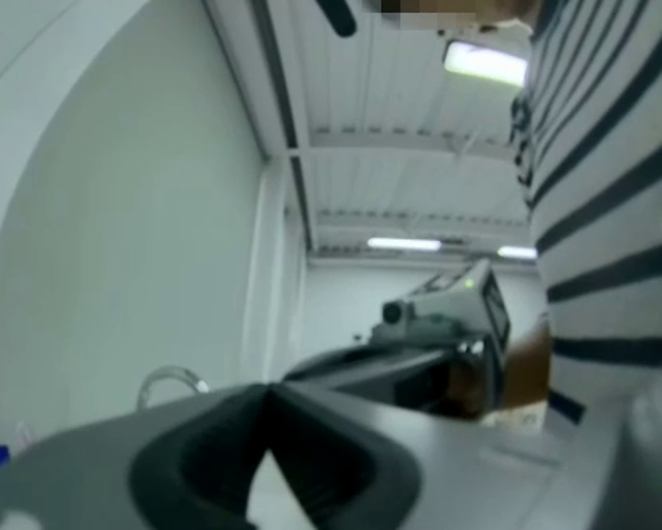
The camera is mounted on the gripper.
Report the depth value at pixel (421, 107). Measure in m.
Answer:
1.849 m.
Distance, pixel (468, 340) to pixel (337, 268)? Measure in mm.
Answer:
4939 mm.
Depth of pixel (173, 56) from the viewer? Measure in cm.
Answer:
57.3 cm.
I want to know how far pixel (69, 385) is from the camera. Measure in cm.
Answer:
27.6 cm.
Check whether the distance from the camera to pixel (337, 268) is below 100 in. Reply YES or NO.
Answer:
NO.
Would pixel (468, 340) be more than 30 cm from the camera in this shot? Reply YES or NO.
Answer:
NO.
